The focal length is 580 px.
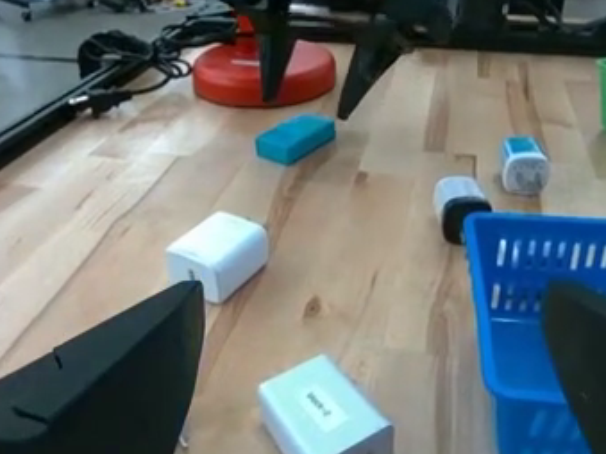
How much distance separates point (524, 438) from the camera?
206mm

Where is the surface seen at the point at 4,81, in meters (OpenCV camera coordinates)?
(-1.607, -0.789, 3.132)

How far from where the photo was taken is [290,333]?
294 millimetres

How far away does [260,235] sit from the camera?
1.070 feet

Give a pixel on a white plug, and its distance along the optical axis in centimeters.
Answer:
(324, 426), 22.0 centimeters

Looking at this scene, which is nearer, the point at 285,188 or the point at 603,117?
the point at 285,188

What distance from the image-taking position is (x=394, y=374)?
0.881 feet

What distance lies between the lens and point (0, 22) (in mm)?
4098

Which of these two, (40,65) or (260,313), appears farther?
(40,65)

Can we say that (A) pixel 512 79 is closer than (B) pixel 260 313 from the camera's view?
No

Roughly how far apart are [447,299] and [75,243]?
0.229 m

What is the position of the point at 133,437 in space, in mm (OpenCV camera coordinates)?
(-22, 28, 79)

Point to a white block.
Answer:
(217, 252)

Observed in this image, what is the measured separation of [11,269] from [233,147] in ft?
0.637

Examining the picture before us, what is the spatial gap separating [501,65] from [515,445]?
511 millimetres

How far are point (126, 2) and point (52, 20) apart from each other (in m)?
0.519

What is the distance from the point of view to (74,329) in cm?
30.4

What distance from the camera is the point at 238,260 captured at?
31.6 centimetres

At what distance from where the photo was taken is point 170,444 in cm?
9.3
